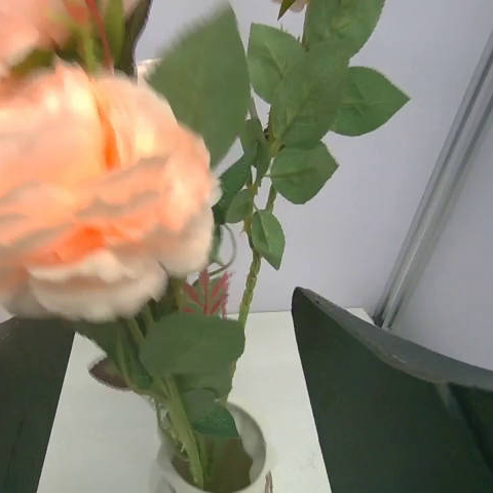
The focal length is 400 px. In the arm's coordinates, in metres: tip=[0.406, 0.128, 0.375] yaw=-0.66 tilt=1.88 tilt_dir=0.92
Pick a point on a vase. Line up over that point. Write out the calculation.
Vase: pixel (261, 452)
Spot straight below the gripper: (181, 469)
Offset right in the image ≈ 0.047 m
Offset up in the image ≈ 0.018 m
Image right, in the arm's axes = (cos(yaw), sin(yaw)) = (cos(-0.66), sin(-0.66)) = (0.790, -0.613)
Image up, in the arm's axes = (-sin(yaw), cos(yaw)) = (0.613, 0.790)
Move = offset right × image right + offset up × image up = 0.047 × (0.790, -0.613) + 0.018 × (0.613, 0.790) = (0.048, -0.015) m
Target = tip + move = (0.406, 0.128) + (0.048, -0.015) = (0.454, 0.113) m
Distance to move = √(0.048² + (-0.015)²) = 0.050 m
Lined up before moving (within 0.02 m)? 0.050 ≥ 0.02, so no
